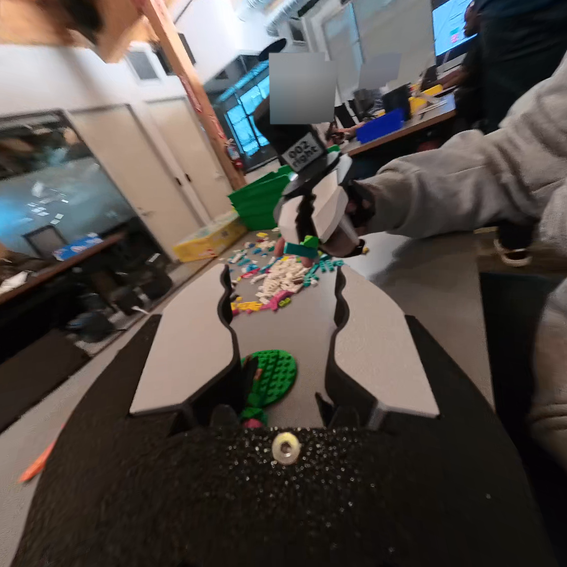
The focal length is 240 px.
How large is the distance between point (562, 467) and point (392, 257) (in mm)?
237

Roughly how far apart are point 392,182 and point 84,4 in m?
5.04

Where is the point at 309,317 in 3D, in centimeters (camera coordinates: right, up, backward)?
(3.2, -4.1, -29.2)

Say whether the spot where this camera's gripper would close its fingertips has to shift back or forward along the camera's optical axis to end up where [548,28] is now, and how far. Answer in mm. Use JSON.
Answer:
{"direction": "forward", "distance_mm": 867}

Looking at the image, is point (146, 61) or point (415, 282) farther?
point (146, 61)

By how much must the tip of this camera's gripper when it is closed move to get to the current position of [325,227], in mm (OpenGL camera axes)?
(31, 33, -36)

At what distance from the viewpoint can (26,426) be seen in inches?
13.70

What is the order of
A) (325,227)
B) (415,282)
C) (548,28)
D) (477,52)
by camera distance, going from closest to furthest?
(325,227)
(415,282)
(548,28)
(477,52)

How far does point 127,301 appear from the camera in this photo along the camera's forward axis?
567 millimetres

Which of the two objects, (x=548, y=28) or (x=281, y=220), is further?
(x=548, y=28)

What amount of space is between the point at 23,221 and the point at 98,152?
137.6 centimetres

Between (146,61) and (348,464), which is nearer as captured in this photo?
(348,464)

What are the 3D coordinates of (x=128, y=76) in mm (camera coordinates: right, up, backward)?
(-2440, 3268, -3747)

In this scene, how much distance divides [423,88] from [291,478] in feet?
12.63

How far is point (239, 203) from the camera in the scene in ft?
2.33

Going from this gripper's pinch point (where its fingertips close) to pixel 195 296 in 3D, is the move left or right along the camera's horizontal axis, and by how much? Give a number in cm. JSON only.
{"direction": "left", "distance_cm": 3.7}

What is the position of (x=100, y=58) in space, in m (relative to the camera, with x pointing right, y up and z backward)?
(-2.659, 3.270, -3.464)

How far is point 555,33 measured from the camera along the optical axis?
3.310ft

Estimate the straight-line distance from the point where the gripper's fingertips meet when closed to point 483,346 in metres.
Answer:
0.16

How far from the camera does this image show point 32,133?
2928 millimetres

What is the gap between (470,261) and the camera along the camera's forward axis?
0.26m

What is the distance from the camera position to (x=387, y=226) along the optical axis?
0.29 m

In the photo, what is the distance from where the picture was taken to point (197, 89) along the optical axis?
3.18m

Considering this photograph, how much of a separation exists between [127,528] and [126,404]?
1.08 inches

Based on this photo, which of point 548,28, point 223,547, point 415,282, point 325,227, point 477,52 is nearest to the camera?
point 223,547

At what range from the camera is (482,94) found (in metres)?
2.05

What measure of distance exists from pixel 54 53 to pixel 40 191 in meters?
1.83
